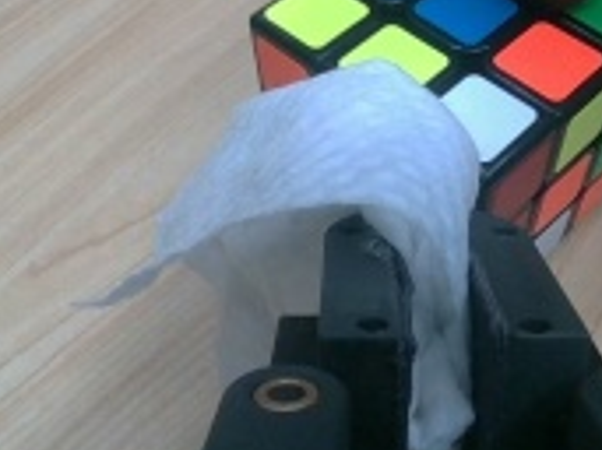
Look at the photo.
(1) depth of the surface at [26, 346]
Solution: Around 0.170 m.
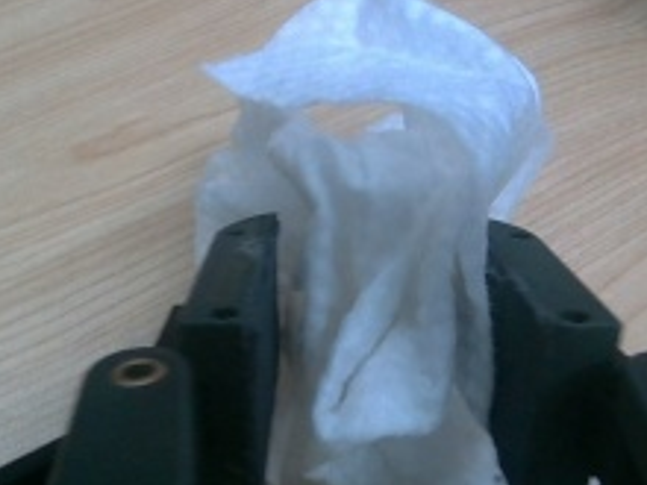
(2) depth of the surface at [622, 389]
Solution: Around 0.069 m.
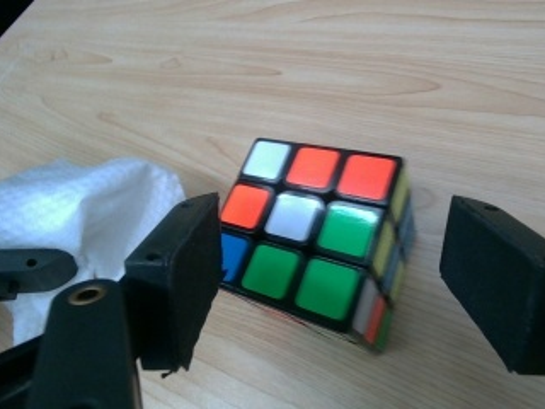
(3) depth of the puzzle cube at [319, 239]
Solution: Around 0.113 m.
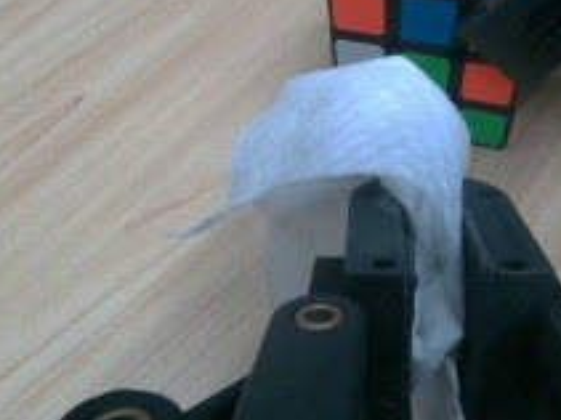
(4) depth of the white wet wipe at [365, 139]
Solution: Around 0.088 m.
